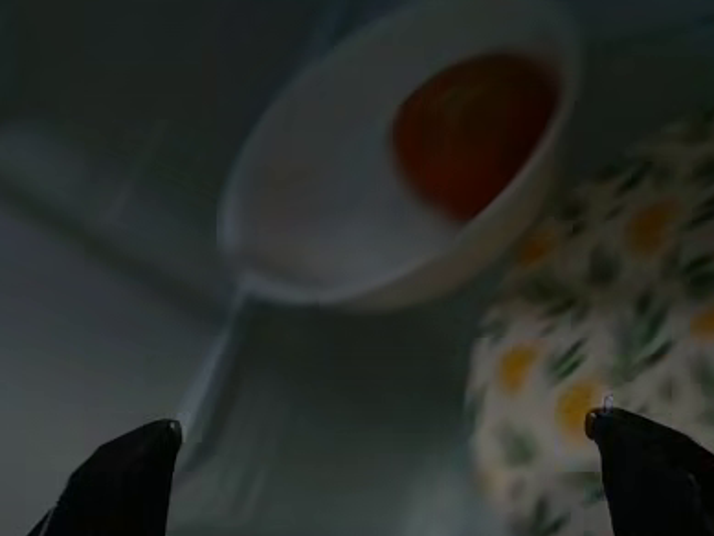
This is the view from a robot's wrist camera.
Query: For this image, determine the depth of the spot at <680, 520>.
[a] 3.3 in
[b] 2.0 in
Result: a
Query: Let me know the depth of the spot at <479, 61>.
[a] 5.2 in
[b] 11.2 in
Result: b
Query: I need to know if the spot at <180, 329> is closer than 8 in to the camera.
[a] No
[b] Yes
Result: a
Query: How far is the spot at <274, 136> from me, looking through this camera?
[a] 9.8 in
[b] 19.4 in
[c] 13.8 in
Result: c
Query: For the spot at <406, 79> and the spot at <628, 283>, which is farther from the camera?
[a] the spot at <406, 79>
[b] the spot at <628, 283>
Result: a
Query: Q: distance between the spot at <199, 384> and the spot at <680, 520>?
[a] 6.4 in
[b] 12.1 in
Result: b
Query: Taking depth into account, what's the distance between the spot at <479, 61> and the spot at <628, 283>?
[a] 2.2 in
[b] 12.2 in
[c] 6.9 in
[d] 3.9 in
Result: d
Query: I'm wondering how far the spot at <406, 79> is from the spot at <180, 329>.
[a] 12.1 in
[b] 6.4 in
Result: b
